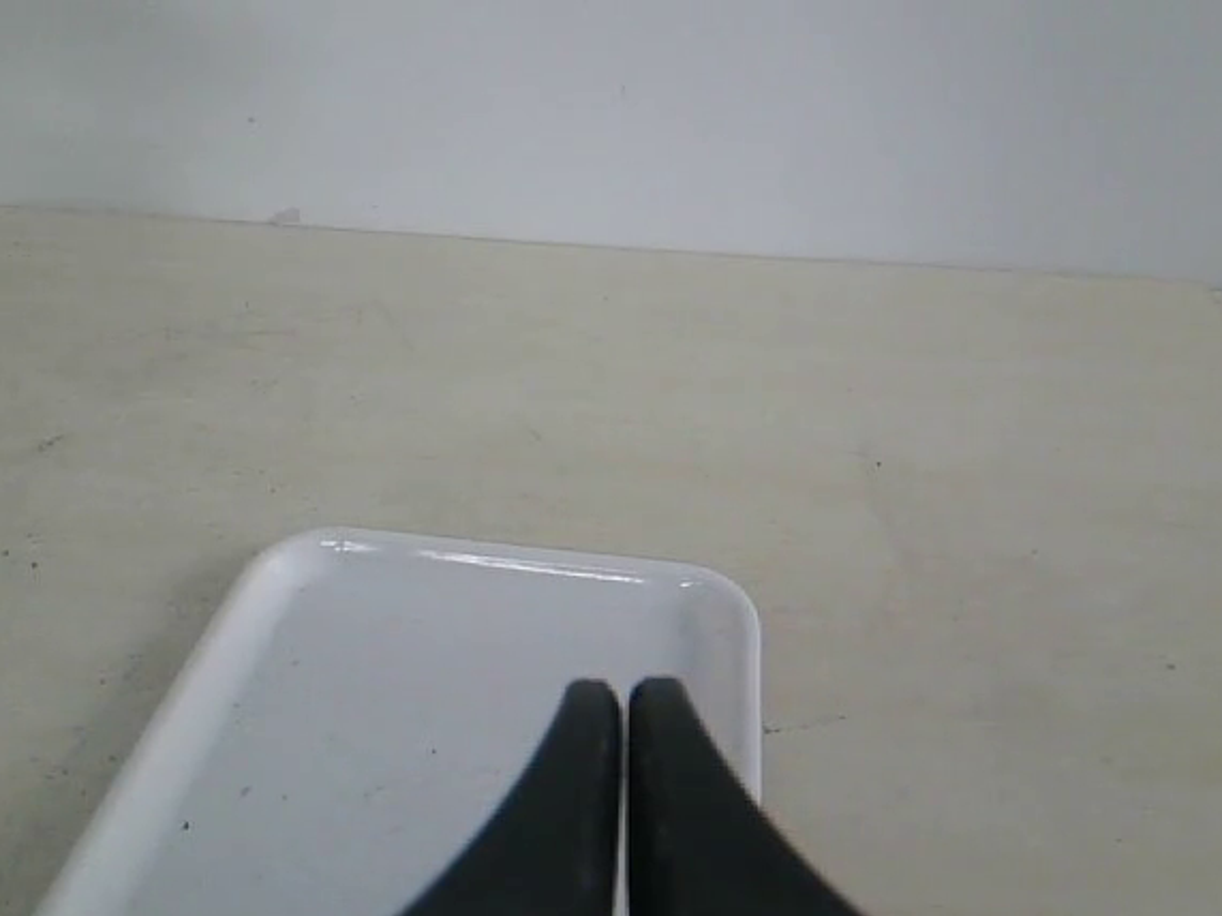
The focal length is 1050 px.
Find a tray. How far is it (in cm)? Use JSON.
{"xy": [369, 690], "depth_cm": 36.6}
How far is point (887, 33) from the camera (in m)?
0.579
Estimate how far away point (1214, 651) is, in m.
0.404
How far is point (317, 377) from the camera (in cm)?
53.0
